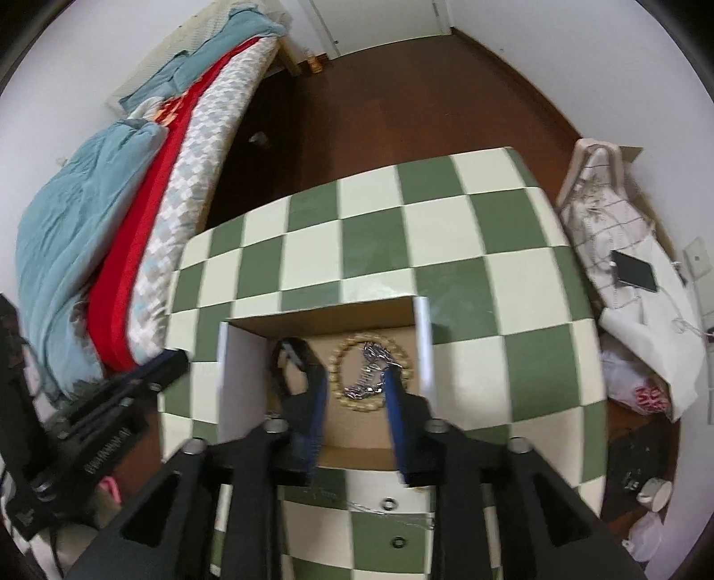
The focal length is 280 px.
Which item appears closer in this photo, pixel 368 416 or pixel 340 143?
pixel 368 416

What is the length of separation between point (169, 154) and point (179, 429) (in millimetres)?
688

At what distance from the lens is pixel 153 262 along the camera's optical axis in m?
0.434

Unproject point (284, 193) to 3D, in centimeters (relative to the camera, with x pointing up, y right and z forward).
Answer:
(44.5, -28.6, 103.1)

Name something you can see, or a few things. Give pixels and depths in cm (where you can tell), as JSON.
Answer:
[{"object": "bead bracelet", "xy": [339, 391]}, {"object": "box", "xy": [422, 353], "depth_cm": 17.5}]

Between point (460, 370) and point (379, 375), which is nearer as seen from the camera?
point (460, 370)

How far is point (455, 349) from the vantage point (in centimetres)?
23.5

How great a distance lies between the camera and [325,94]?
1.239 m

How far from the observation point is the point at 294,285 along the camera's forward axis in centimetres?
31.3

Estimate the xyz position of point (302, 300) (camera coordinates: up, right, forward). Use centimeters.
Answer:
(0.3, -5.8, 30.3)

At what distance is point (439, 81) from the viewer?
1.006 metres

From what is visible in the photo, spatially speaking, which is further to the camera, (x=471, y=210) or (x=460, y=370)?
(x=471, y=210)

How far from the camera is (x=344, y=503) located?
0.219 metres

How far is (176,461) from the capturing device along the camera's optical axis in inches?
2.34

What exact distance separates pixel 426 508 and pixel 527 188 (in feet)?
1.161

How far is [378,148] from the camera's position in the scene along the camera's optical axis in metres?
0.953

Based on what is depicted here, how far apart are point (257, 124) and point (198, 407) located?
1.657 metres

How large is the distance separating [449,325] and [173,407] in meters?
0.390
